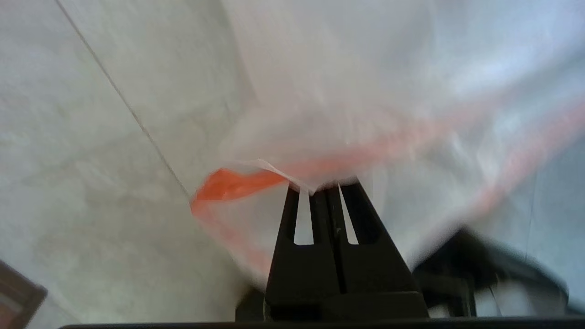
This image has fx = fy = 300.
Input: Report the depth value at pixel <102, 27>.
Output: That's 339 mm.
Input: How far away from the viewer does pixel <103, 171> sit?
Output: Approximately 419 mm.
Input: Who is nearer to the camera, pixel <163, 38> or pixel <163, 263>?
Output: Closer: pixel <163, 38>
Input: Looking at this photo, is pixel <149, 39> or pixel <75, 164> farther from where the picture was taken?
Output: Pixel <75, 164> sits farther back.
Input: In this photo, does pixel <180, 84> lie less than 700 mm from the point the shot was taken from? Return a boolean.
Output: true
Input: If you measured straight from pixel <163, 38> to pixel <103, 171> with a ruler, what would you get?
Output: approx 207 mm
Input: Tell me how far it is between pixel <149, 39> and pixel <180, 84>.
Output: Roughly 60 mm in a straight line.
